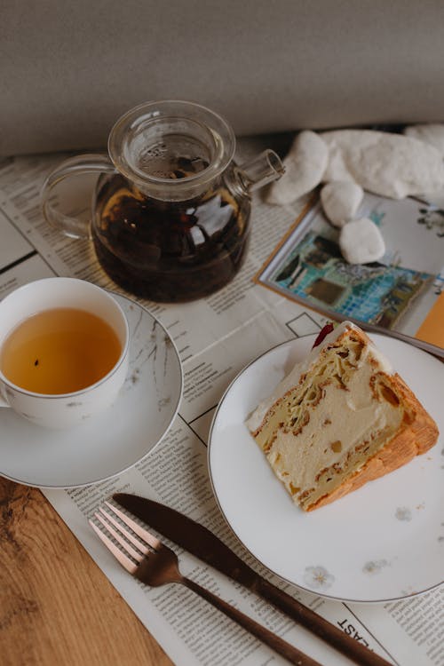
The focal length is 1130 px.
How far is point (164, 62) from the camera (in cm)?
88.2
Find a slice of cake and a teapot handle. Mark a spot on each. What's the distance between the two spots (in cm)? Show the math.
Slice of cake: at (339, 421), depth ≈ 77.9 cm
Teapot handle: at (59, 176), depth ≈ 82.7 cm
Difference across the image ≈ 26.5 cm
Depth difference = 82.7 − 77.9 = 4.8 cm
Total distance = √(difference across the image² + depth difference²) = √(26.5² + 4.8²) = 26.9 cm
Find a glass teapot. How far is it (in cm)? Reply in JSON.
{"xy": [166, 202], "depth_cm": 81.5}
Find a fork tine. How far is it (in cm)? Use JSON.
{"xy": [136, 527], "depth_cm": 78.5}
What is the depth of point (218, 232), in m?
0.835
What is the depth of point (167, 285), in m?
0.861
